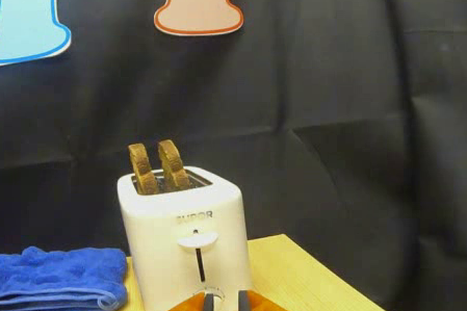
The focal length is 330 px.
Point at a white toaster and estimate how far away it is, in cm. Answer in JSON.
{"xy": [185, 228], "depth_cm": 30.0}
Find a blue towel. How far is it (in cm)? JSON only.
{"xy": [37, 285], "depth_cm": 35.1}
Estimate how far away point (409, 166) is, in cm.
45.8
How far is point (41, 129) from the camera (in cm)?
45.5
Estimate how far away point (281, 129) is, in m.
0.58
